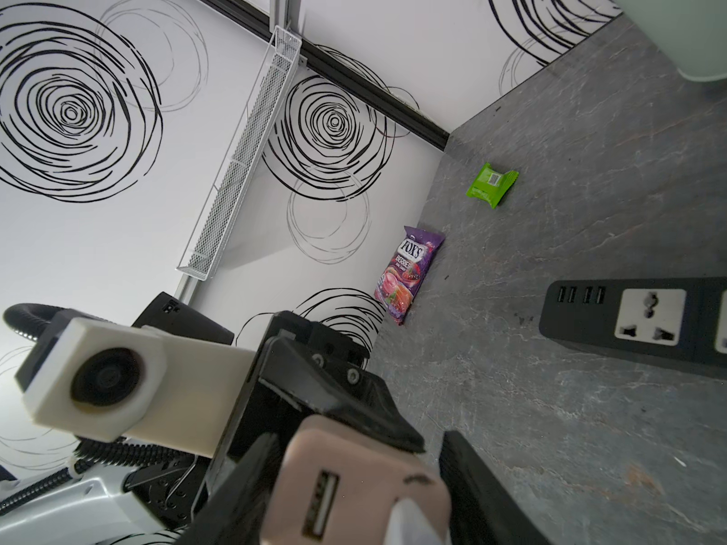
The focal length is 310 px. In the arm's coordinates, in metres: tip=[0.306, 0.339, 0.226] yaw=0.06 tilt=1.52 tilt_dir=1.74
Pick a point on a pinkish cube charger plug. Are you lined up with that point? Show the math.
Pinkish cube charger plug: pixel (359, 481)
Going straight down, the gripper lands: right of the image
Error right in the image ≈ 0.017 m, after correcting for the viewing angle (in raw pixels, the point is left of the landing spot)
Error up in the image ≈ -0.018 m
Image right, in the arm's axes = (cos(yaw), sin(yaw)) = (cos(0.06), sin(0.06)) = (0.998, 0.060)
Image up, in the arm's axes = (-sin(yaw), cos(yaw)) = (-0.060, 0.998)
Move = error right × image right + error up × image up = 0.017 × (0.998, 0.060) + (-0.018) × (-0.060, 0.998) = (0.018, -0.017) m
Goal = tip + move = (0.306, 0.339) + (0.018, -0.017) = (0.324, 0.322) m
Length of the move = √(0.018² + (-0.017)²) = 0.025 m
Lined up (within 0.02 m)? 0.025 ≥ 0.02, so no
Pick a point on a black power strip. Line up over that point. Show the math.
Black power strip: pixel (690, 325)
Going straight down, the gripper lands: right of the image
Error right in the image ≈ 0.058 m, after correcting for the viewing angle (in raw pixels, the point is left of the landing spot)
Error up in the image ≈ 0.082 m
Image right, in the arm's axes = (cos(yaw), sin(yaw)) = (cos(0.06), sin(0.06)) = (0.998, 0.060)
Image up, in the arm's axes = (-sin(yaw), cos(yaw)) = (-0.060, 0.998)
Move = error right × image right + error up × image up = 0.058 × (0.998, 0.060) + 0.082 × (-0.060, 0.998) = (0.053, 0.085) m
Goal = tip + move = (0.306, 0.339) + (0.053, 0.085) = (0.359, 0.424) m
Length of the move = √(0.053² + 0.085²) = 0.100 m
Lined up before the move (within 0.02 m)? 0.100 ≥ 0.02, so no
